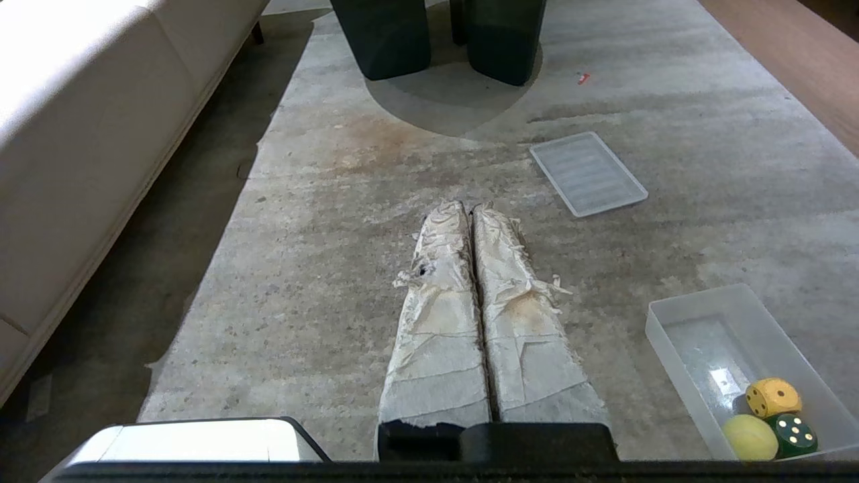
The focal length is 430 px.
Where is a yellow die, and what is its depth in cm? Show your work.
Pixel: (774, 398)
Edges: (768, 378), (777, 414)
Span in the image = sqrt((777 - 768)^2 + (414 - 378)^2) = 37 px
True span: about 5.3 cm
Depth = focal length * true span / span in the image = 430 * 5.3 / 37 = 61.6 cm
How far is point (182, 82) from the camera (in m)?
1.156
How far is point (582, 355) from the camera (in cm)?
77.1
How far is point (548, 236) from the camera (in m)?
0.961
